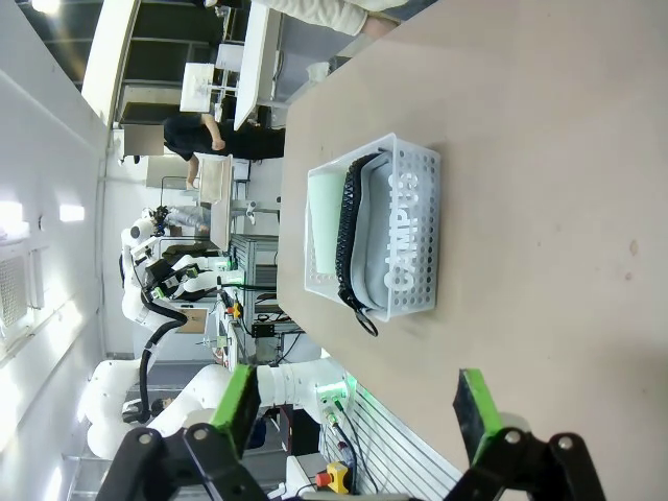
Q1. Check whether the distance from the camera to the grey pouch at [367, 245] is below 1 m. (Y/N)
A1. Y.

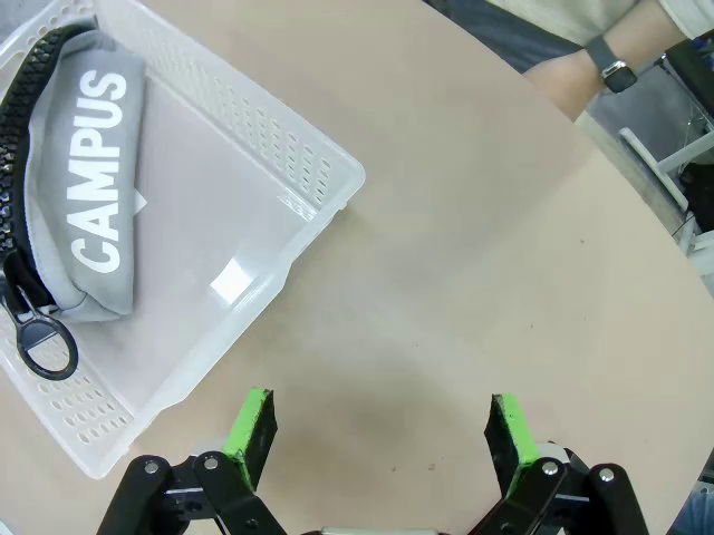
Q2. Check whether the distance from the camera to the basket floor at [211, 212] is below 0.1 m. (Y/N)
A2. N.

